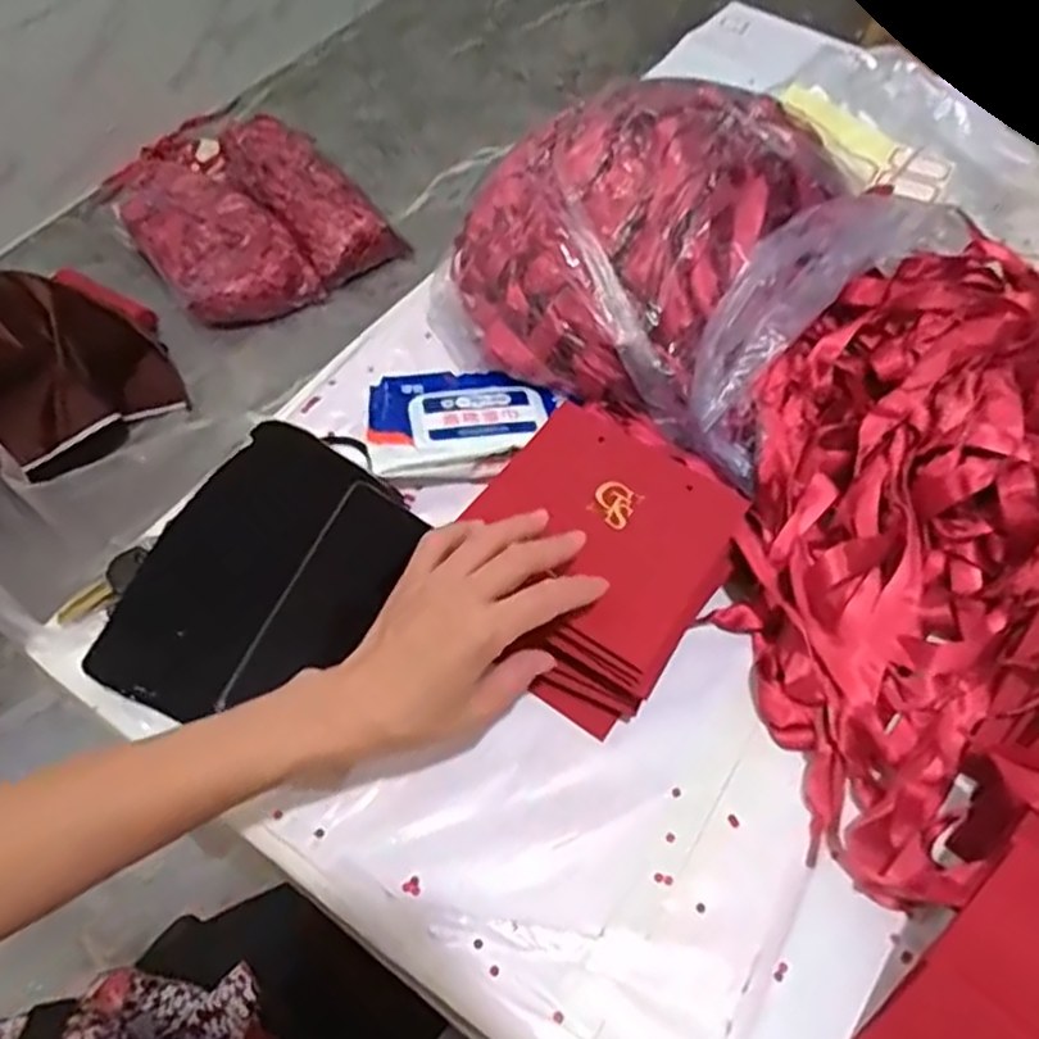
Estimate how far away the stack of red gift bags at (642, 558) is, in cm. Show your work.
Endpoints: (705, 470), (551, 706)
Real size: about 17.5 cm
Size in the image = sqrt((705 - 551)^2 + (706 - 470)^2) = 282 px
Focal length: about 820 px
Depth = focal length * real size / size in the image = 820 * 17.5 / 282 = 50.9 cm
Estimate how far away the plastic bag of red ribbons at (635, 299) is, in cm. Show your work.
Endpoints: (503, 158), (804, 324)
Real size: about 24.8 cm
Size in the image = sqrt((804 - 503)^2 + (324 - 158)^2) = 344 px
Depth = focal length * real size / size in the image = 820 * 24.8 / 344 = 59.1 cm
